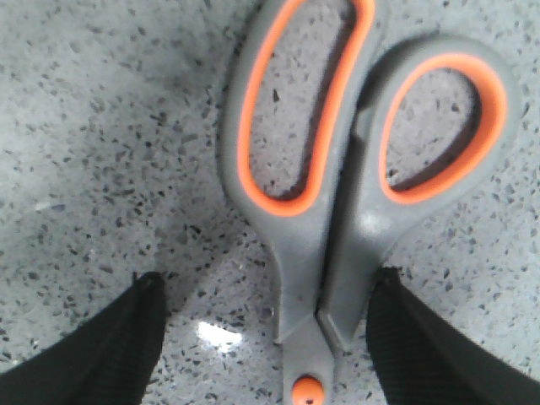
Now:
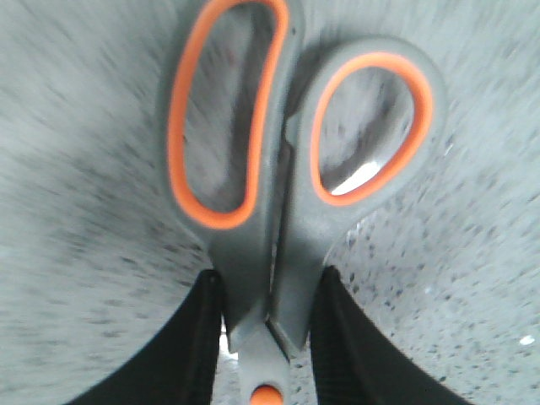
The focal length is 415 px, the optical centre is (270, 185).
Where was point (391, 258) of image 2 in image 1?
[496, 256]
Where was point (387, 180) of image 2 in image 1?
moved
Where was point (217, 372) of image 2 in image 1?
on the gripper
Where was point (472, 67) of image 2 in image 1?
out of view
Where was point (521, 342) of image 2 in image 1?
out of view
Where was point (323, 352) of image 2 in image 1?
on the gripper
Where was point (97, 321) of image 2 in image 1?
hidden
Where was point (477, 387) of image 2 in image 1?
out of view
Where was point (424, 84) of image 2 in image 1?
moved
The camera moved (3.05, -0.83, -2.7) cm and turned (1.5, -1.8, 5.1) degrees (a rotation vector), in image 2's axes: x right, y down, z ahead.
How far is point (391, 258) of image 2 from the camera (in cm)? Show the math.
Match in image 1: (496, 256)
Lens distortion: small
With the camera's turn undone = (496, 256) rotated by (-1.5, 1.8, -5.1) degrees = (520, 247)
Shift in x = 520 - 391 = 129 px
Pixels from centre = 520 - 270 = 250 px
Depth = (focal length * move right - pixels from centre * move ahead) / shift = (415 * 3.05 - 250 * (-2.7)) / 129 = (1265.75 - (-675)) / 129 = 1940.75 / 129 = 15.0 cm
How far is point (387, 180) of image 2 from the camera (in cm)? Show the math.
Match in image 1: it moved, so can't triangulate
Depth by eye ≈ 11.4 cm
